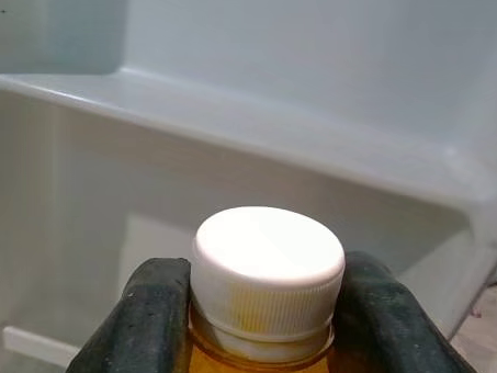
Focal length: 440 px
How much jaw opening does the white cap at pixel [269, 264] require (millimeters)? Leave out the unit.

26

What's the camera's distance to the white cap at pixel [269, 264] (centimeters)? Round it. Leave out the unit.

7

